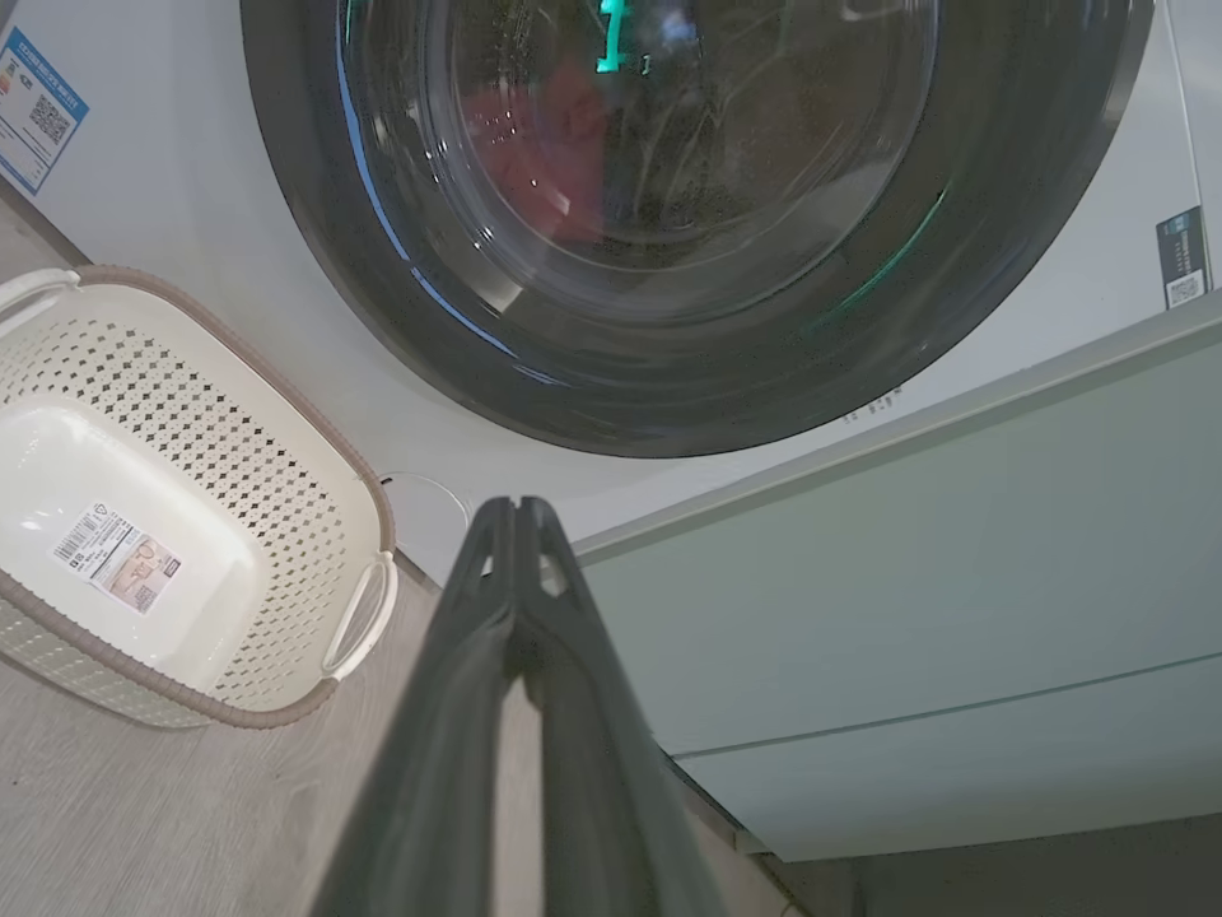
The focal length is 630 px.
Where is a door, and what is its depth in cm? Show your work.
Pixel: (994, 255)
Edge pixels: (302, 229), (1059, 229)
Span in the image = 1059 - 302 = 757 px
Actual span ≈ 46.4 cm
Distance = focal length * actual span / span in the image = 630 * 46.4 / 757 = 38.6 cm
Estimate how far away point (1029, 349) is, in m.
0.406
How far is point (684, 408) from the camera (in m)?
0.461
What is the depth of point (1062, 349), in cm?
40.2
